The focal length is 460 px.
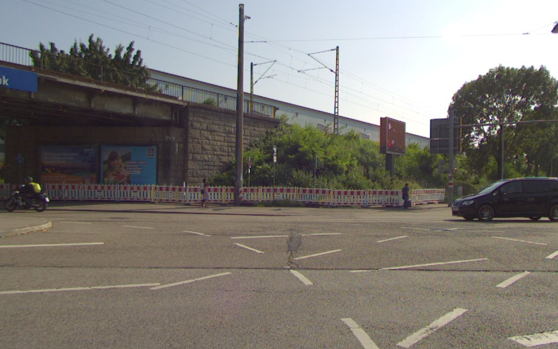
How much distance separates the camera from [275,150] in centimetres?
2774

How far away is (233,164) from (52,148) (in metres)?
11.7

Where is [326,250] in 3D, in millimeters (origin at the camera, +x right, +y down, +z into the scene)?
(950, 1448, 9144)

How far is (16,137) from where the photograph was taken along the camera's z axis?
97.0 feet

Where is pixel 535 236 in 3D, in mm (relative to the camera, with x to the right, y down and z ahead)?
(6171, 1435, 11119)

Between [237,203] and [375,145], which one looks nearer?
[237,203]

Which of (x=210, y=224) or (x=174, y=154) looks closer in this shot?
(x=210, y=224)

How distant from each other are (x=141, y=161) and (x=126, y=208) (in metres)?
6.55

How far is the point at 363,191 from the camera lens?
2822cm

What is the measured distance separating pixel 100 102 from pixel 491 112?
35.9 m

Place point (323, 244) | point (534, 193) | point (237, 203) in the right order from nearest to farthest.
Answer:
point (323, 244) → point (534, 193) → point (237, 203)

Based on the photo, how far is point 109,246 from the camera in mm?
9546

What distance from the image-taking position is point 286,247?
9.43 meters

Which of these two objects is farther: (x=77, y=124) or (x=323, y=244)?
(x=77, y=124)

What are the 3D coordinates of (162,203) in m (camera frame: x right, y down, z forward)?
(-6.87, 1.65, 27.34)

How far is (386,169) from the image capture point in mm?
38644

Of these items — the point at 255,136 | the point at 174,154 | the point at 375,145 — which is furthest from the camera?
the point at 375,145

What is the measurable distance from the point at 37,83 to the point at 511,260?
22709mm

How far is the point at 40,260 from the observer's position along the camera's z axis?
8035 mm

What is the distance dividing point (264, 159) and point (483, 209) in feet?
56.6

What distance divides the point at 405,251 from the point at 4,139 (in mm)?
29000

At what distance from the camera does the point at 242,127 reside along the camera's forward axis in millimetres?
33992

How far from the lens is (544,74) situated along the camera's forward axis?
43.0 metres
